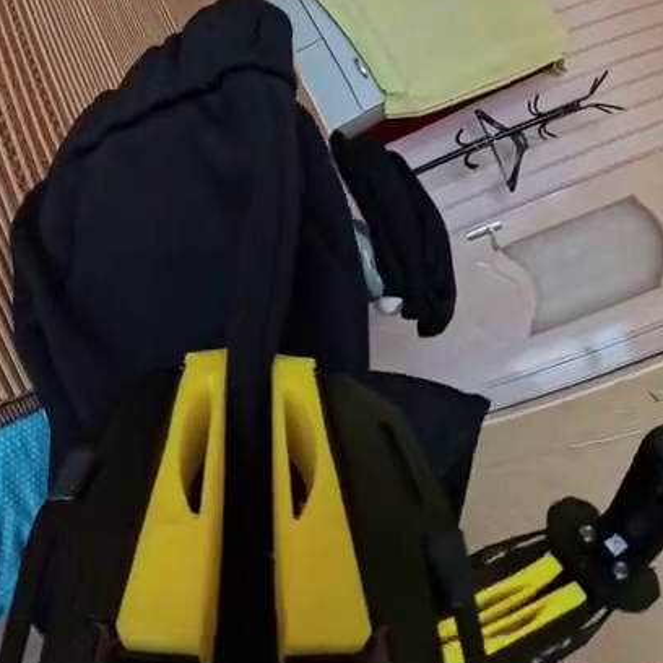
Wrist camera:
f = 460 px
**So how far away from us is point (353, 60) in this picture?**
~1.86 metres

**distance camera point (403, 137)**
~2.24 metres

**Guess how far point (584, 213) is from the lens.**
~2.19 metres

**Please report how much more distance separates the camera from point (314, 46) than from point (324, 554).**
~1.80 metres

